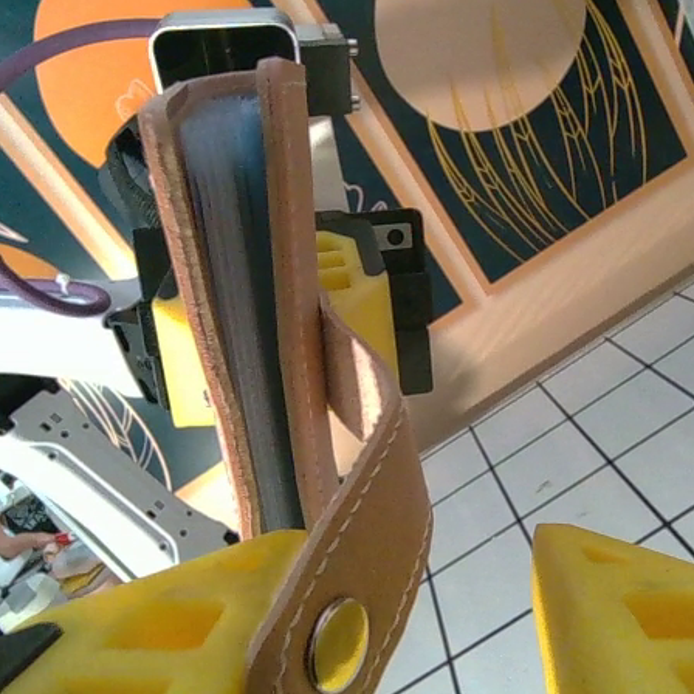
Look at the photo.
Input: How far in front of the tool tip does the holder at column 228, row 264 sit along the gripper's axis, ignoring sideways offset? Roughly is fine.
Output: 17 mm
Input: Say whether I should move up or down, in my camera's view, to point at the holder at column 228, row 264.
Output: Up
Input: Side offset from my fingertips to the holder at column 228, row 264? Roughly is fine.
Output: 28 mm to the left
